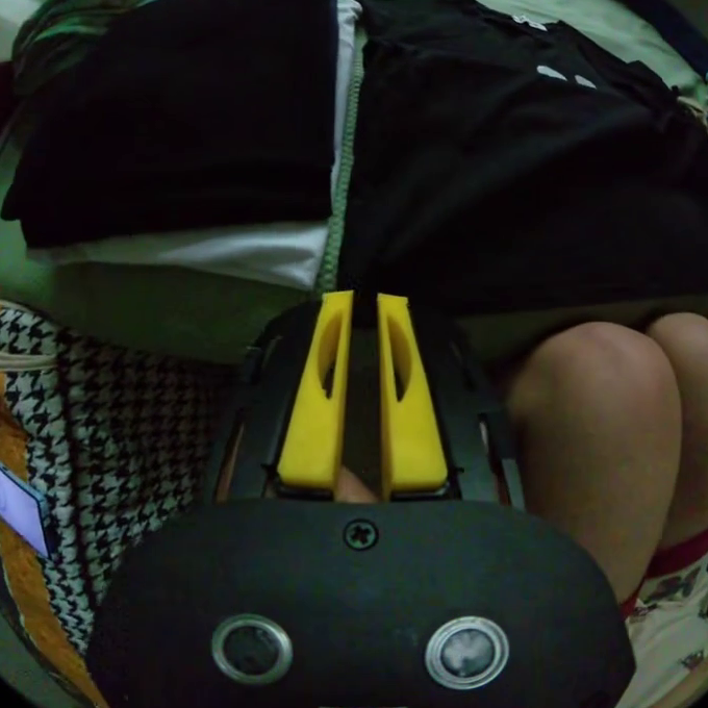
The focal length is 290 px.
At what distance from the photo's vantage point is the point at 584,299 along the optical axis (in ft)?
0.812

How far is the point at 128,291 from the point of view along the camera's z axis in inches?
9.62

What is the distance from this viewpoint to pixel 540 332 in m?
0.272

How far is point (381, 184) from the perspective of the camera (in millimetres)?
252

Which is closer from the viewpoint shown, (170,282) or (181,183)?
(181,183)

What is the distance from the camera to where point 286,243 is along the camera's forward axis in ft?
0.756

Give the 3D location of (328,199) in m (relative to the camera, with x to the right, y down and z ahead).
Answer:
(-0.024, -0.137, 0.234)

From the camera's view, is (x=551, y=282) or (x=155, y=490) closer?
(x=551, y=282)

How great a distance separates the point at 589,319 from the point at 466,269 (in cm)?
16.4

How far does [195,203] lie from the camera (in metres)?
0.205

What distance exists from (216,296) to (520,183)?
332 mm

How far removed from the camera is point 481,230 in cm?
24.7

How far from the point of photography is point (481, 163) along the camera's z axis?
0.244 m

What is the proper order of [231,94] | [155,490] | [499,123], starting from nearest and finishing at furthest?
[231,94]
[499,123]
[155,490]

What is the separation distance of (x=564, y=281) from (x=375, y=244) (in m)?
0.202

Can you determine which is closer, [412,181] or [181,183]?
[181,183]

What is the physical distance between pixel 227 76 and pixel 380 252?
22.8cm

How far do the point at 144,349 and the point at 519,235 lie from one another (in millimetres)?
434

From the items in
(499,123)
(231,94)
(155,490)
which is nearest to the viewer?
(231,94)

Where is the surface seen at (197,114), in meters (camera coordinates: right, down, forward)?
(-0.142, -0.202, 0.176)

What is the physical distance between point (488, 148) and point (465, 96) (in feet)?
0.269

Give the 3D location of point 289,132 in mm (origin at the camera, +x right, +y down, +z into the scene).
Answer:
(-60, -194, 208)

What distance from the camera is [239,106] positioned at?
18.7 cm
